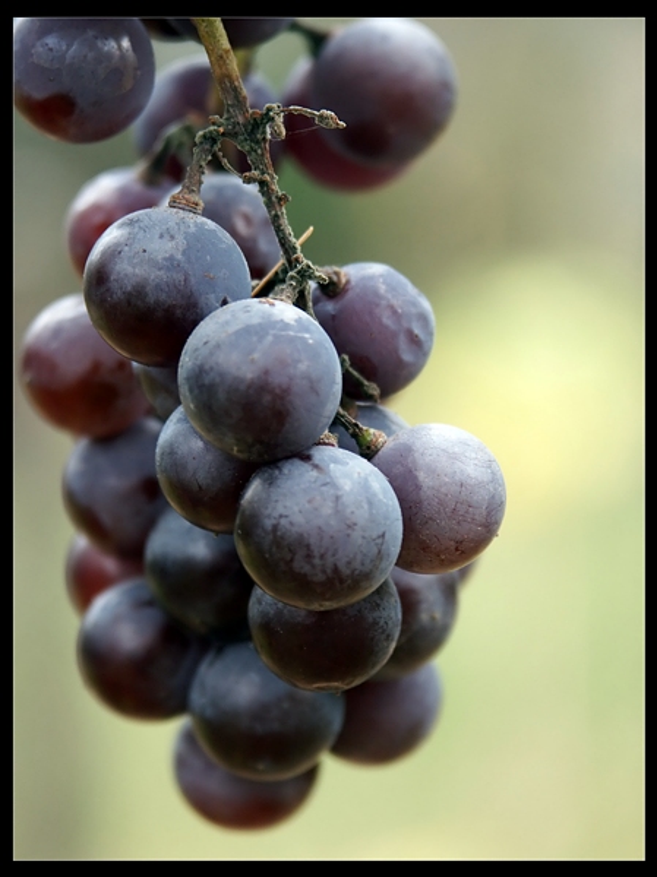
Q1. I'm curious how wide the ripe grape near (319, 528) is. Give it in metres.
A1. 0.018

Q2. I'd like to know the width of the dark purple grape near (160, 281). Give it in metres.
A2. 0.018

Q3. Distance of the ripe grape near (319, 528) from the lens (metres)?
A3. 0.152

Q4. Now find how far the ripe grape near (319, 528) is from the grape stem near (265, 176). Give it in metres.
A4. 0.041

